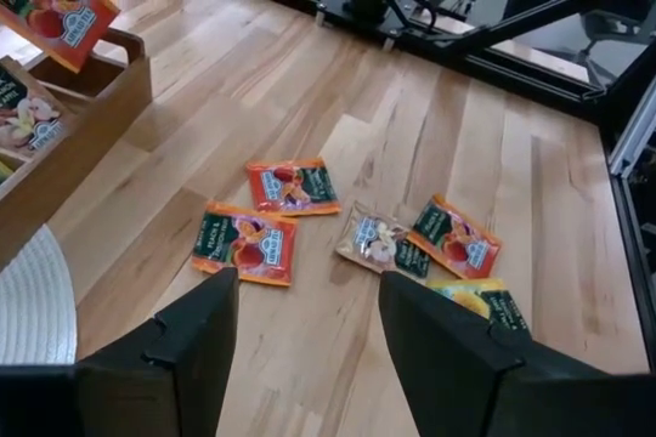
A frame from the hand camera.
Tell the distance of the fingers tips to the orange-red tea packet at 246,238. Report lengths in cm. Roughly is fine.
20

Sideways move to line up with the pale vanilla-type packet at 372,244, please. Report lengths in cm. Roughly is fine. Positive means right.
+6

How far in front of the end effector tip, along its axis, is the pale vanilla-type packet at 372,244? Report lengths in cm. Roughly is fine.
20

